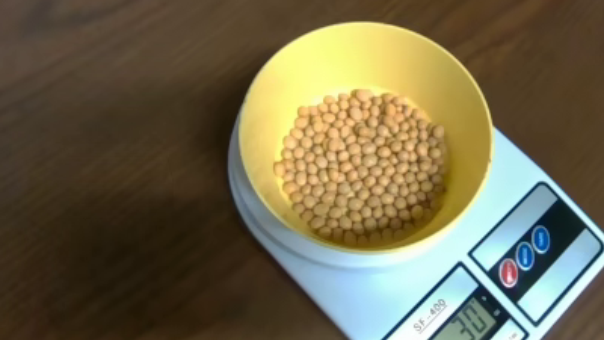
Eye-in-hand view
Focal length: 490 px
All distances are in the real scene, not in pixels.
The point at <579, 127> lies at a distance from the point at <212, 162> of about 0.246m.
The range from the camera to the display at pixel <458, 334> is 0.251m.
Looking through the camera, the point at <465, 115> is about 0.250m away.
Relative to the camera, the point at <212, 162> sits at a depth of 0.321m.
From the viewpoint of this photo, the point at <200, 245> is 0.299m away.
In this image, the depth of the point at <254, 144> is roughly 0.249m.
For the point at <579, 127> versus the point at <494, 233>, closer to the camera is the point at <494, 233>.
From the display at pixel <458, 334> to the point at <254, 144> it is 0.147m.
